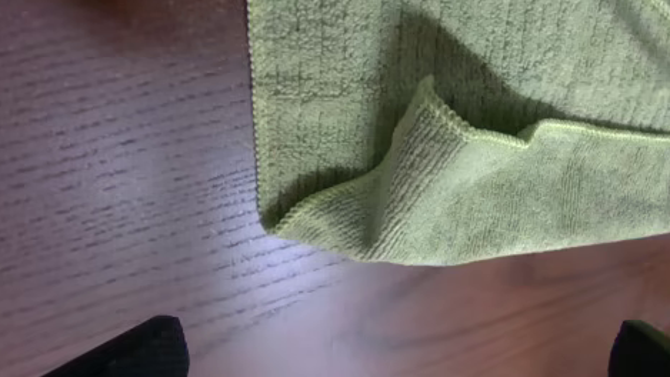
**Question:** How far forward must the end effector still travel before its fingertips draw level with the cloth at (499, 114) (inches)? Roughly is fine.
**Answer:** 5

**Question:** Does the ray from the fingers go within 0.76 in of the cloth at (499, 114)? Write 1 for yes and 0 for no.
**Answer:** 0

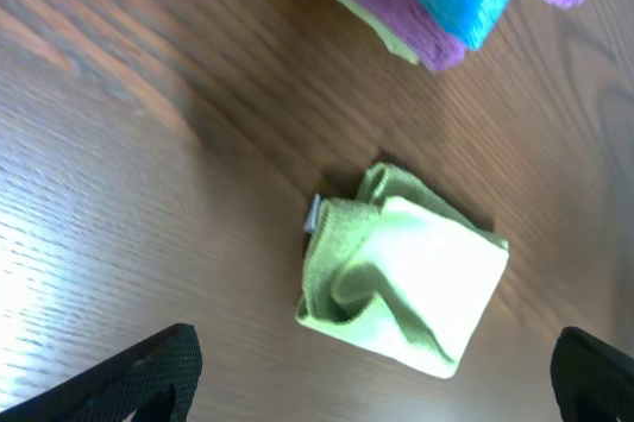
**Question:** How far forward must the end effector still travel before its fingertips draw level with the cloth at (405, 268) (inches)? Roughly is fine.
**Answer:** 6

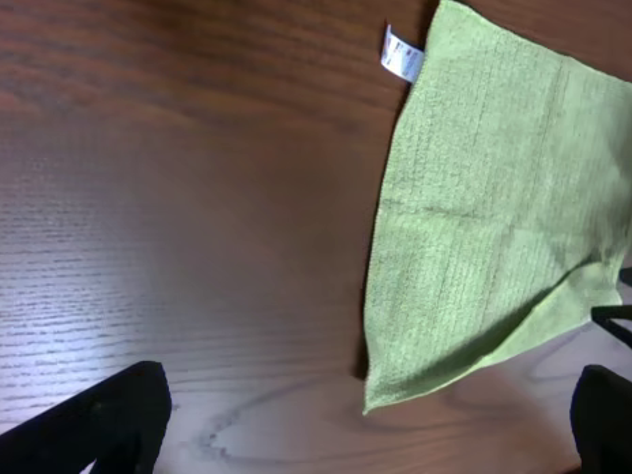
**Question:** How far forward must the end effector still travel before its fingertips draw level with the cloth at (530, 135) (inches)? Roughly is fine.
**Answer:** 12

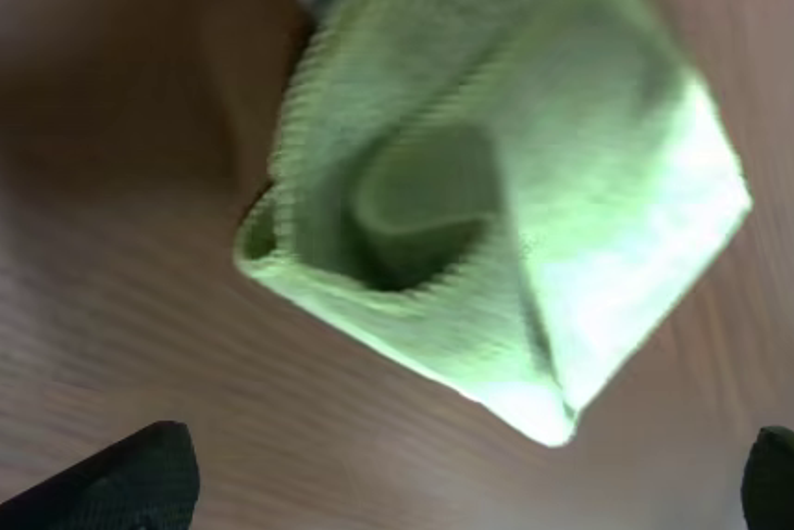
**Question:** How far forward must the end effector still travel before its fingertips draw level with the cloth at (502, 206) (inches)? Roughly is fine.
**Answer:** 2

